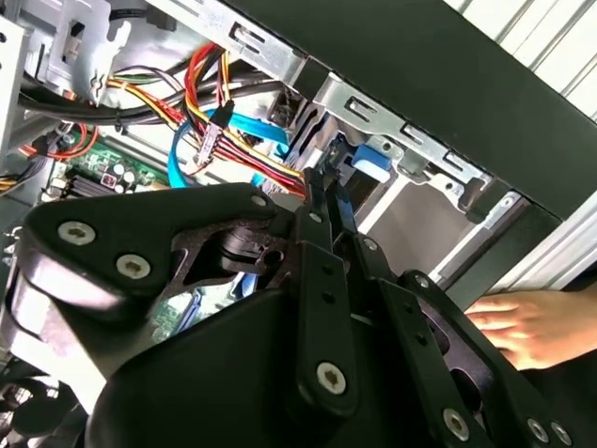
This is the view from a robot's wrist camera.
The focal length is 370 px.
So how far away from us is point (517, 23) in this picture?
Answer:
27.7 centimetres.
If I'm looking through this camera, how far away is point (190, 300)?
Answer:
38.2 centimetres.
From the viewpoint of this shot, is point (66, 111) under 10 centimetres away?
Answer:
No.
From this vantage point, how far off is point (221, 72)?
Answer:
21.6 centimetres.
What depth does the camera see point (146, 169) at?
Answer:
30.6 centimetres.
Give me the depth of point (586, 208).
Answer:
36.4 centimetres.
From this vantage point, how far off is point (145, 115)?
Answer:
24.7 centimetres.
Let me check the distance from point (146, 169) to point (190, 300).
Answer:
14.6 centimetres.
